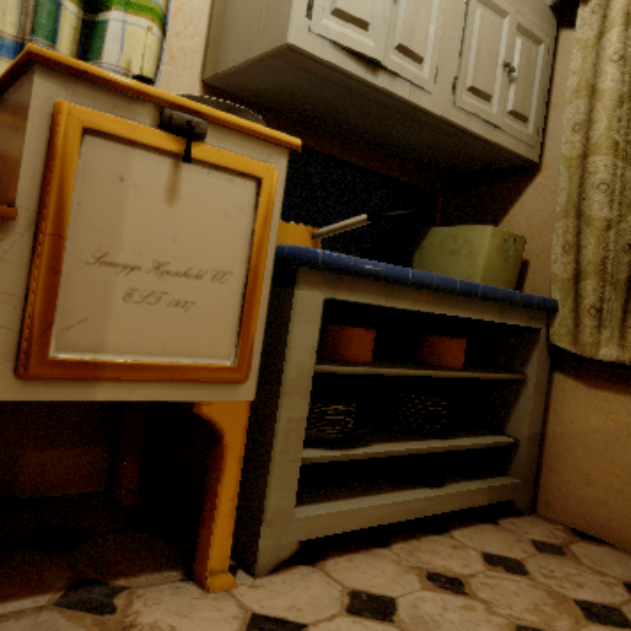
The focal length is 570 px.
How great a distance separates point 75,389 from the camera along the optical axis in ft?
3.48

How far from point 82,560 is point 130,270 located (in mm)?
740

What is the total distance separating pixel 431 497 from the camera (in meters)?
1.83

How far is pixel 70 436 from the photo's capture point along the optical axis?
1688 millimetres

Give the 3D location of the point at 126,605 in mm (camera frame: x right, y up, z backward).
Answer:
(-401, -604, -1201)

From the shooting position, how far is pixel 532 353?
217cm

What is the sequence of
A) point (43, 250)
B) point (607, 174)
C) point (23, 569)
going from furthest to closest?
point (607, 174), point (23, 569), point (43, 250)

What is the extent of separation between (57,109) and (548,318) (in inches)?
72.1

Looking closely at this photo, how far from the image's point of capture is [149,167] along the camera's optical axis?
1.09 m

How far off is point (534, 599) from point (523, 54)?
1.84 meters

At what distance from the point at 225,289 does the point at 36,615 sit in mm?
745

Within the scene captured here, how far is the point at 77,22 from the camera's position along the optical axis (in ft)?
4.94

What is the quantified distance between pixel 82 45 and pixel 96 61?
82 millimetres

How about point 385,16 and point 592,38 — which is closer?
point 385,16

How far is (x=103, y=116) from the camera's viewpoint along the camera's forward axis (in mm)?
1012

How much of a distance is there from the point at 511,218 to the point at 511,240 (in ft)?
0.56

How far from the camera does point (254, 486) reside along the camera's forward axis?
1432mm

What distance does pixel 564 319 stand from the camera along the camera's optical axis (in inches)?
83.9

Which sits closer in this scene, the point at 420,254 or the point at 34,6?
the point at 34,6

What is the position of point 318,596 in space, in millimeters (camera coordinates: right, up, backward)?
(0, -656, -1375)

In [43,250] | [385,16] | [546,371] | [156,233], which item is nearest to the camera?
[43,250]

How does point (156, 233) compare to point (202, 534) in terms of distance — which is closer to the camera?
point (156, 233)

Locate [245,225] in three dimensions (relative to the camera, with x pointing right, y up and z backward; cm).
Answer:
(-16, 20, -125)
